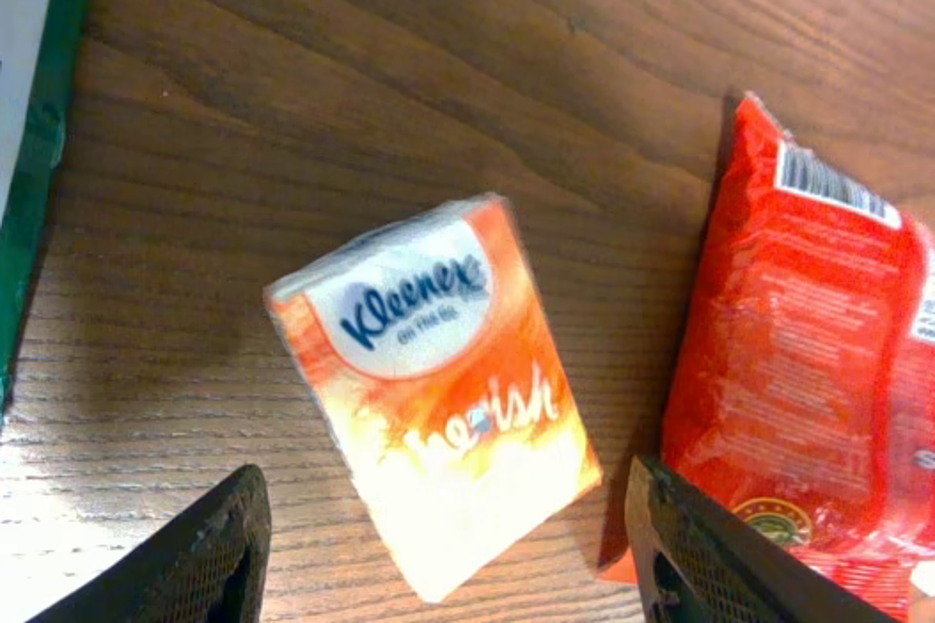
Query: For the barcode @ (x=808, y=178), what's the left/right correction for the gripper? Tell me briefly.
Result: Maybe 11.6 centimeters to the right.
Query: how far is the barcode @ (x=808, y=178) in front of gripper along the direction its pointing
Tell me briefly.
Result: Close to 11.0 centimeters.
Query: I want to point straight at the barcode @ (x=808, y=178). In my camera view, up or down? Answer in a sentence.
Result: That's a move up.
